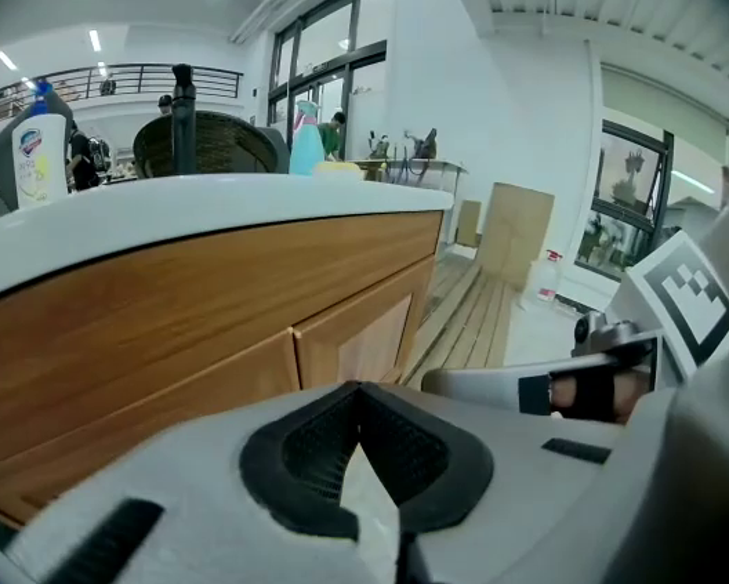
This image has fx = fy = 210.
Need depth of the spot at (199, 366) from the camera. I need it in meters. A rough figure will do. Answer: 0.10m
Need depth of the spot at (512, 322) from the camera. I need it in meters. A rough figure will do. Answer: 1.37m
Need depth of the spot at (479, 337) from the camera. I need it in meters. A rough figure will do. Answer: 1.07m
Need depth of the spot at (352, 134) from the camera. I need it in meters. A rough figure will do. Answer: 2.79m
Need depth of the spot at (304, 158) from the camera. I need it in meters. A rough figure will do. Answer: 0.39m
Need depth of the spot at (221, 390) from the camera. I need it in meters. A rough figure will do. Answer: 0.11m
